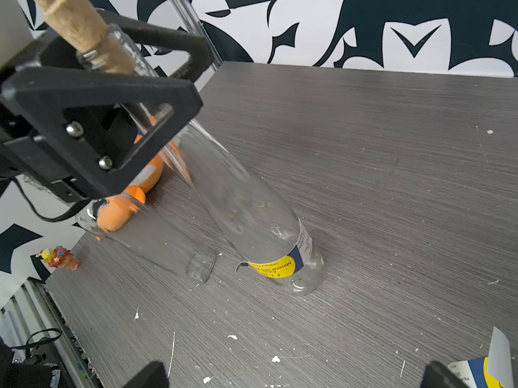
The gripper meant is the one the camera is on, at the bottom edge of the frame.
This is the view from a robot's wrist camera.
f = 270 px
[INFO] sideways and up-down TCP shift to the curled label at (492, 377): Right by 17 centimeters, down by 14 centimeters.
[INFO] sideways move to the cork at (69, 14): Left by 10 centimeters.
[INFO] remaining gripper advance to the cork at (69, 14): 8 centimeters.
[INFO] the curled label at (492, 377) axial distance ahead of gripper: 10 centimeters.
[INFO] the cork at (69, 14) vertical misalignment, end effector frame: Up by 11 centimeters.
